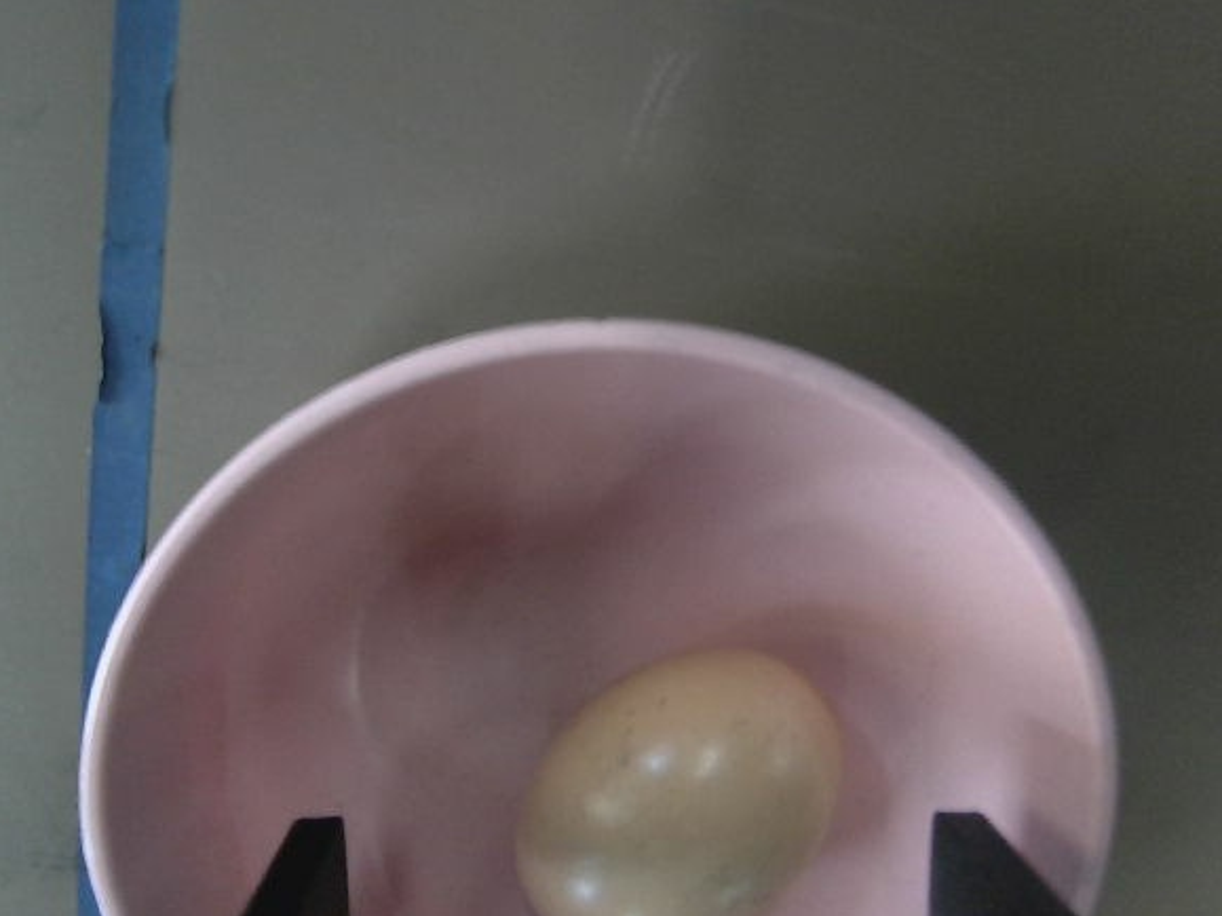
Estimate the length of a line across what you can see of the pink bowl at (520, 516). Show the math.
True size ~ 12.4 cm
Opposite edges: (104, 656), (1096, 656)
Apparent size = 1096 - 104 = 992 px
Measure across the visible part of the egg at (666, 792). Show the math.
True size ~ 4.2 cm
Opposite edges: (584, 710), (772, 898)
Apparent size = sqrt((772 - 584)**2 + (898 - 710)**2) = 266 px
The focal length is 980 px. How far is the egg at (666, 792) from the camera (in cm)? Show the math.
Distance = focal length * true size / apparent size = 980 * 4.2 / 266 = 15.5 cm
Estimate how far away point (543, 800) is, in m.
0.161
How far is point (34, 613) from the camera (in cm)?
17.7
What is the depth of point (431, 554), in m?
0.162
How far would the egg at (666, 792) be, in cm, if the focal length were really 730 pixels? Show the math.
Distance = focal length * true size / apparent size = 730 * 4.2 / 266 = 11.5 cm
